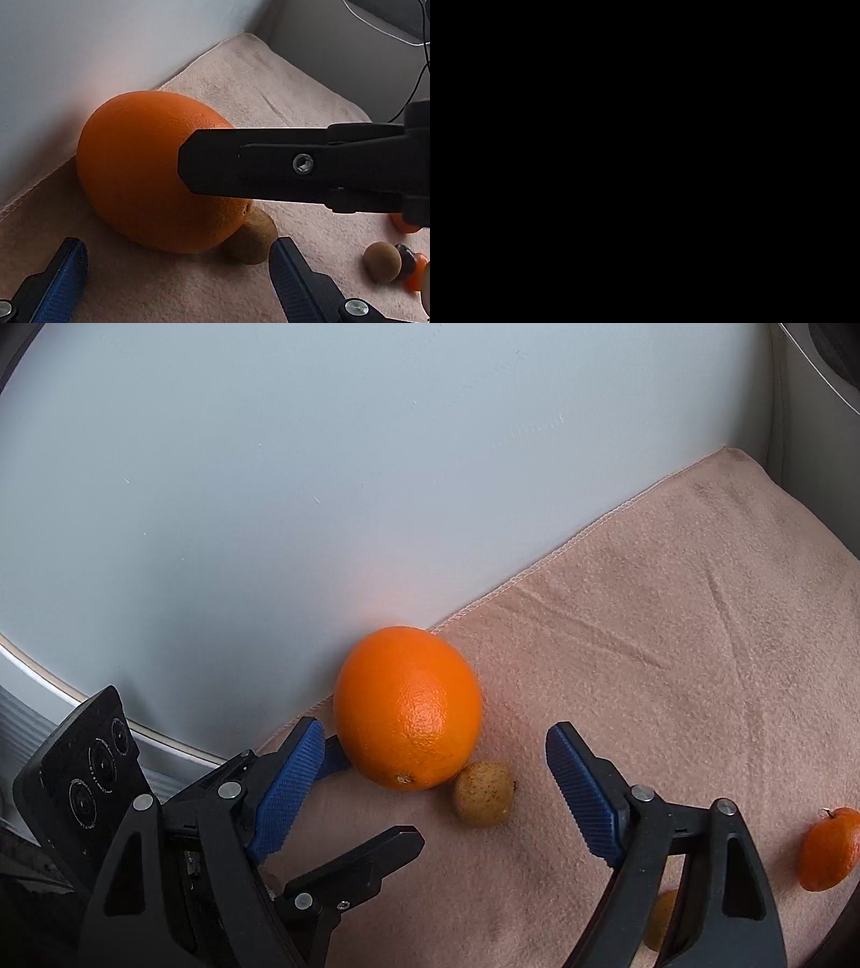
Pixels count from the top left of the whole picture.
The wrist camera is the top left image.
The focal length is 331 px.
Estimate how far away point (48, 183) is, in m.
0.129
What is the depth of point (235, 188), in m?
0.084
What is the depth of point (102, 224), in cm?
13.0
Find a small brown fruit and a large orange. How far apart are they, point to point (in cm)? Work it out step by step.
Small brown fruit: at (251, 234), depth: about 13.7 cm
Large orange: at (141, 187), depth: about 10.7 cm
Offset across the image: about 4.9 cm
Depth offset = 13.7 - 10.7 = 3.0 cm
Straight-line distance = sqrt(offset across the image^2 + depth offset^2) = sqrt(4.9^2 + 3.0^2) = 5.7 cm
